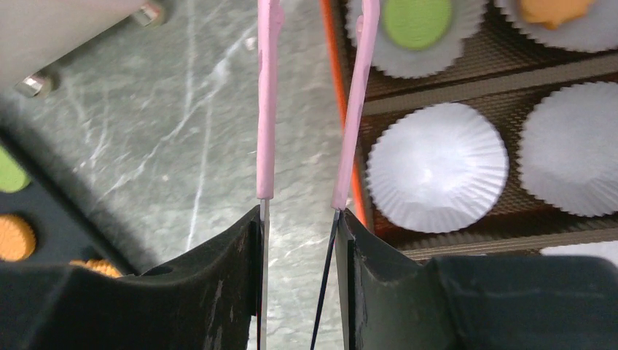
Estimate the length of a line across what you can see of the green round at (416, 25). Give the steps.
Physical size: about 4.2 cm
Opposite edges: (382, 25), (449, 25)
Apparent size = 449 - 382 = 67 px
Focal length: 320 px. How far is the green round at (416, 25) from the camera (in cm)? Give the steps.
Depth = focal length * physical size / apparent size = 320 * 4.2 / 67 = 20.1 cm
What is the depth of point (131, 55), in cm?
26.4
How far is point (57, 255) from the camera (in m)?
0.325
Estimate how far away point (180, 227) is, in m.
0.295
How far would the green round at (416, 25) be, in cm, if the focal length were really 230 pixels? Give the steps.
Depth = focal length * physical size / apparent size = 230 * 4.2 / 67 = 14.4 cm
